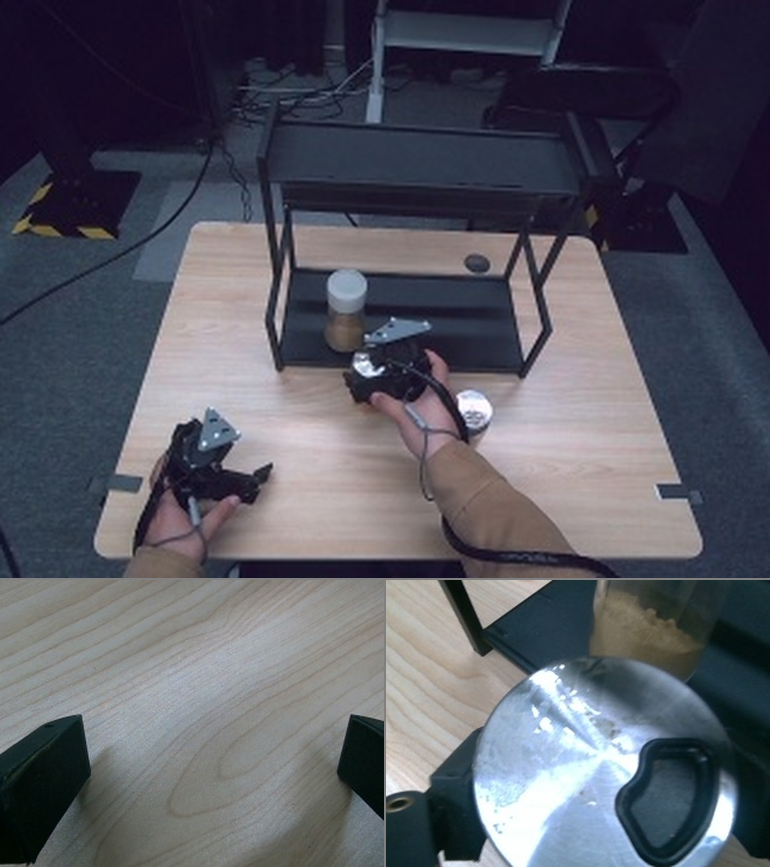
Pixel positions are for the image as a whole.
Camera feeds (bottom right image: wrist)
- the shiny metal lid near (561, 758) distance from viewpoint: 7cm
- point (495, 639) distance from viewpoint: 20cm
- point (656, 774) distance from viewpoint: 7cm
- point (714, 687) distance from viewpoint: 18cm
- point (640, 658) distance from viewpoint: 14cm
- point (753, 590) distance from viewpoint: 22cm
